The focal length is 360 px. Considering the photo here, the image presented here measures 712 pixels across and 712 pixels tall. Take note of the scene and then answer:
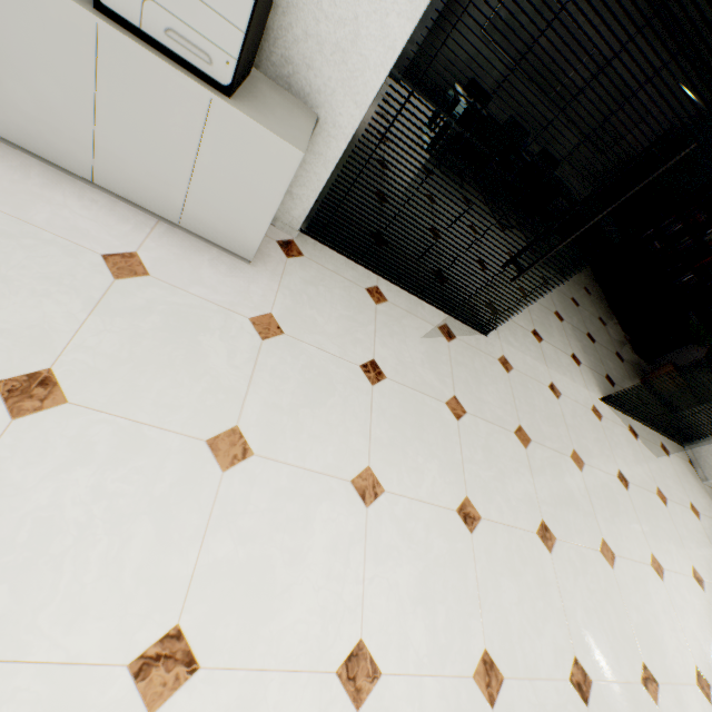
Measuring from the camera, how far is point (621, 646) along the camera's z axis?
92.2 inches

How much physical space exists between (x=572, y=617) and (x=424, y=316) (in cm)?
228

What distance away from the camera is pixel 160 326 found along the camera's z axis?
1721 millimetres

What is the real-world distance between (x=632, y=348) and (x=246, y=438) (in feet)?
22.7

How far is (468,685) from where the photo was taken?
1663 millimetres

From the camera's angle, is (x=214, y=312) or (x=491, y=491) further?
(x=491, y=491)

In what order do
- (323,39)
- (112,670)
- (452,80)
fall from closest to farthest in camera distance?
(112,670) < (323,39) < (452,80)

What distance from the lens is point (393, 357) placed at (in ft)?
8.36

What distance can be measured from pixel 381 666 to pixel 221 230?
2271 millimetres

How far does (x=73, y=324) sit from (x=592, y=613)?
3.42 m

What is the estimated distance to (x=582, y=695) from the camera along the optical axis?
198 cm

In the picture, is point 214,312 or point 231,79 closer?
point 231,79

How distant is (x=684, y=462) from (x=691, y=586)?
2.13 m

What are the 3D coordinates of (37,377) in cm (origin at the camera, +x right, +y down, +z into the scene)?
(-121, 8, 135)

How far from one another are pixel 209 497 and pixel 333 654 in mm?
800

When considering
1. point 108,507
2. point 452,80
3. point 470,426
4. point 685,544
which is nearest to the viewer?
point 108,507

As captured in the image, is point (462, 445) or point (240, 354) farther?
point (462, 445)

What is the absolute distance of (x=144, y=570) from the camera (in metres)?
1.24

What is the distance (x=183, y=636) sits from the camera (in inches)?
47.8

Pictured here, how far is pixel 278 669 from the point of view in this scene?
1.31 m

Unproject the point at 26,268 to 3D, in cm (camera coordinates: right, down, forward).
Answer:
(-141, -37, 152)

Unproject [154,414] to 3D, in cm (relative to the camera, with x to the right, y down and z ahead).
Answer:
(-86, 25, 151)

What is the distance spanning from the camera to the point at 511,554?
222cm
